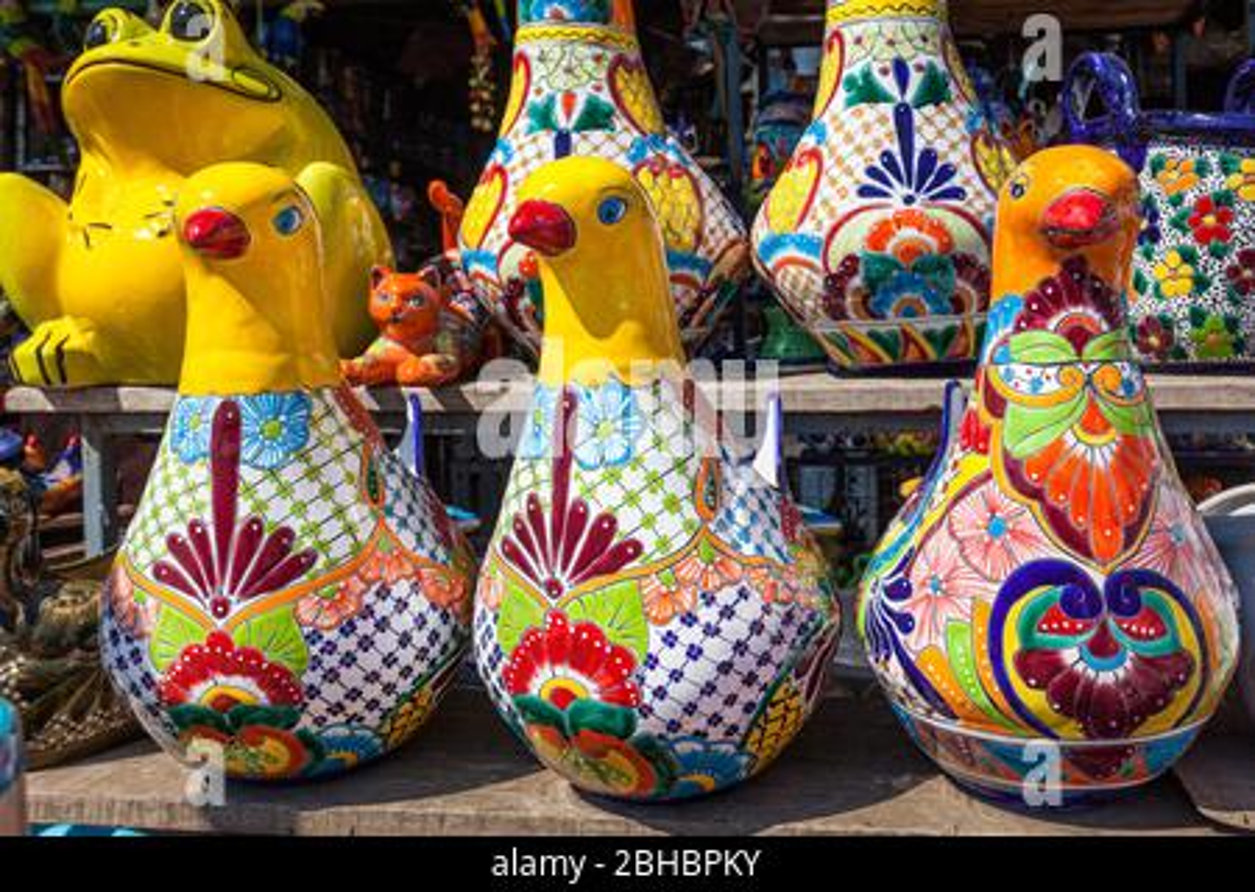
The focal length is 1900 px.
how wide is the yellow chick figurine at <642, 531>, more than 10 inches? no
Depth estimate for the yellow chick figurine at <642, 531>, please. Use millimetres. 1170 millimetres
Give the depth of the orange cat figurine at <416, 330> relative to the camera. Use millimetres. 1404 millimetres
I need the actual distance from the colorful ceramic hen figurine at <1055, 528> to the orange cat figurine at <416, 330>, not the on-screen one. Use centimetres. 50.6 centimetres
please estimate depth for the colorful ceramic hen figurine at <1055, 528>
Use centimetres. 114.6 centimetres
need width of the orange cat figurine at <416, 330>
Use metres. 0.101 metres
